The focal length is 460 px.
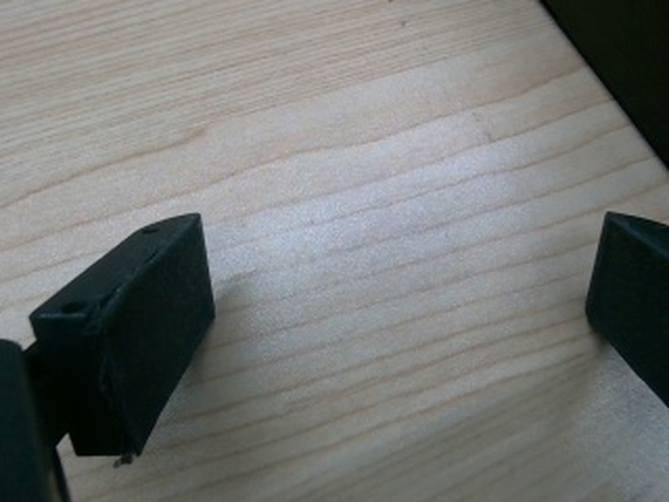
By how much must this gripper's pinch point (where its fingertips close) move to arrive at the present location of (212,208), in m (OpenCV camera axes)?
(-0.048, -0.012, 0.002)

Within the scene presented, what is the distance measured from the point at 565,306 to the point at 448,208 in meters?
0.035

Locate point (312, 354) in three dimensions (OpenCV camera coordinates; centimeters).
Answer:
(-0.4, 2.2, 9.7)

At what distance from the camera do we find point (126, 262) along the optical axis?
0.074 metres

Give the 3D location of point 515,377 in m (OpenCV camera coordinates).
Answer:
(0.038, 0.026, 0.092)

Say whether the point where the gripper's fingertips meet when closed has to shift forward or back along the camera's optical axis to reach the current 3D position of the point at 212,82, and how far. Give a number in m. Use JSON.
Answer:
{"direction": "forward", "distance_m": 0.018}

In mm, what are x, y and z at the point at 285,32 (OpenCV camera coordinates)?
(-14, -64, 135)

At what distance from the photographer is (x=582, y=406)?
0.088 m

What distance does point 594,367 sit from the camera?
0.091m

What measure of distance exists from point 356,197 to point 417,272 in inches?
0.95

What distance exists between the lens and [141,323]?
71 mm

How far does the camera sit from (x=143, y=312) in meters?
0.071

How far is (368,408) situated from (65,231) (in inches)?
3.23

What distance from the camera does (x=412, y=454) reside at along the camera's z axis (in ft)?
0.286

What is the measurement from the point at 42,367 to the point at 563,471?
0.296ft

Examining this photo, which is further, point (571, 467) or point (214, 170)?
point (214, 170)

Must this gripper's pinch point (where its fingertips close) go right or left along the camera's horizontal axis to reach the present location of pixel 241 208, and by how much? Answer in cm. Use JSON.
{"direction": "left", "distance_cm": 4.1}

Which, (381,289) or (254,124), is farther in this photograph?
(254,124)

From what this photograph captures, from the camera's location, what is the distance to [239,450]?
0.090 meters

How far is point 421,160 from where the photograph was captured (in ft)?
0.375

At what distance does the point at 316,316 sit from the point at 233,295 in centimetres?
1.9

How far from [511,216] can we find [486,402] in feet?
0.145

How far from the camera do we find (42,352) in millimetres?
64

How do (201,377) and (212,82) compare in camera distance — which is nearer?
(201,377)

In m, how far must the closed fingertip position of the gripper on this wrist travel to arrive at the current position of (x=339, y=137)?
0.037
